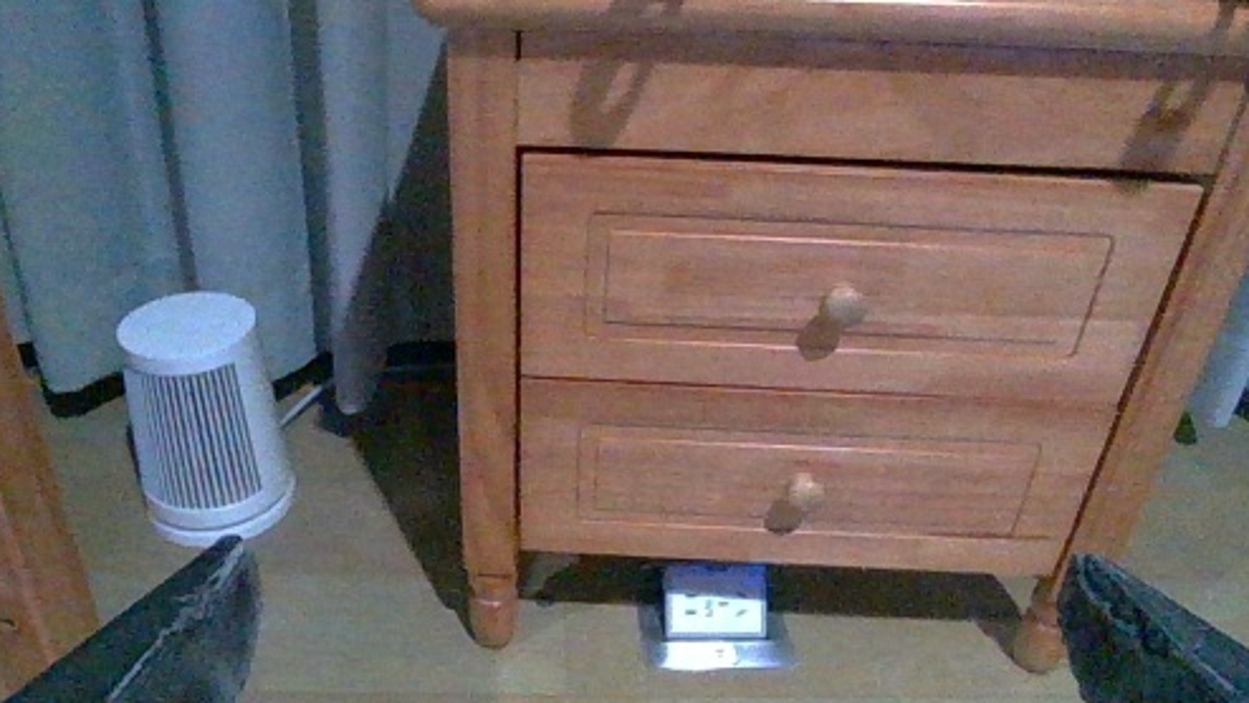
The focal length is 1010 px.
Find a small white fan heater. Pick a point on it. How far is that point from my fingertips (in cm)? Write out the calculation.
Where the fingertips would meet: pixel (655, 583), depth ≈ 10.2 cm
Small white fan heater: pixel (211, 458), depth ≈ 86.5 cm
Forward = object depth − fingertip depth = 86.5 − 10.2 = 76.3 cm
Right of the fingertips ≈ -31.5 cm
Down from the fingertips ≈ 5.4 cm
Straight-line distance = √(forward² + right² + down²) = √(76.3² + (-31.5)² + 5.4²) = 82.7 cm
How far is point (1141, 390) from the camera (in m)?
0.621
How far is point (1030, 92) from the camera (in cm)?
53.2
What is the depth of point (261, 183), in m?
0.884
